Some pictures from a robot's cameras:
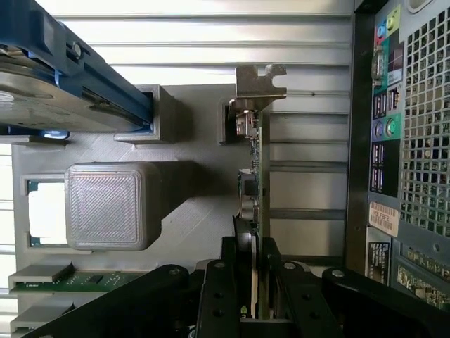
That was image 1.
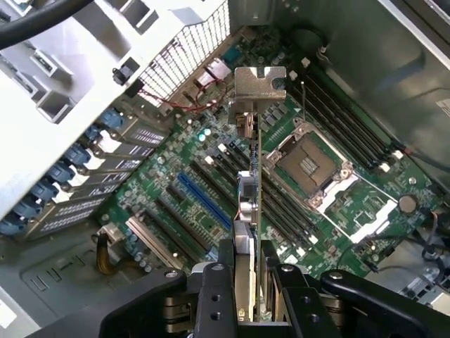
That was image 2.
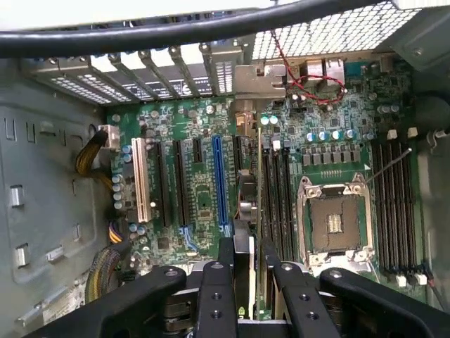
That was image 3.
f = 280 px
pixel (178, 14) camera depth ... 5.5 in
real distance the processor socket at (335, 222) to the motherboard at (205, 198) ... 5.5 in
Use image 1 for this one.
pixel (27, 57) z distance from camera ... 3.2 in
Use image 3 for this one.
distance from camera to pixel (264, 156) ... 11.3 in
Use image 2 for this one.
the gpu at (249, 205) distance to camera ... 6.1 in
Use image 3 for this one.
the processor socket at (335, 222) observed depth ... 11.3 in
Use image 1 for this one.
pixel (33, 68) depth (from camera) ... 3.5 in
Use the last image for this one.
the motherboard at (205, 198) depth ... 11.6 in
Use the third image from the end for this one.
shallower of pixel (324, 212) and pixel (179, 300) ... Pixel (179, 300)
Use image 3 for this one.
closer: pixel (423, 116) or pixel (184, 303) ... Pixel (184, 303)
